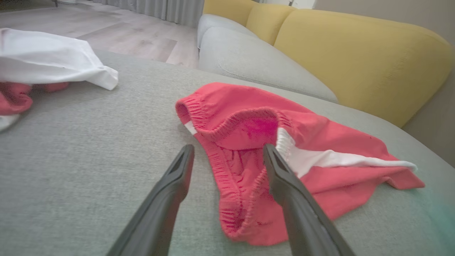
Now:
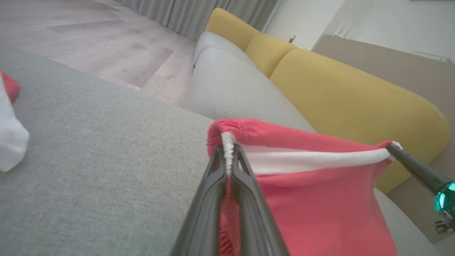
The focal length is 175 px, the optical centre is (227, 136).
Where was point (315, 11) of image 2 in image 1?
out of view
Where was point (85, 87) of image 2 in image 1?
[130, 58]
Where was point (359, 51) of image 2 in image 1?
out of view
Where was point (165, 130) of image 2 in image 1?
[189, 76]
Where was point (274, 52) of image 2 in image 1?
[274, 19]
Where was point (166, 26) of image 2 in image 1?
[165, 19]
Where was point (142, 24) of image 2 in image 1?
[142, 22]
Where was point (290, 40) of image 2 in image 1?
[289, 3]
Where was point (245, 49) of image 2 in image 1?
[245, 24]
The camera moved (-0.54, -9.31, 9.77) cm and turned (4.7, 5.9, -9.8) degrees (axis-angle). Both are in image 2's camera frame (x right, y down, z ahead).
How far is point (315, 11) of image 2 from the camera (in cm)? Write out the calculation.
Same point in image 1: out of view, so can't triangulate
Depth by eye ≈ 179.2 cm
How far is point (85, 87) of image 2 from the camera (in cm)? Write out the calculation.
Same point in image 1: (130, 58)
Lens distortion: too large to triangulate
Depth by eye ≈ 23.1 cm
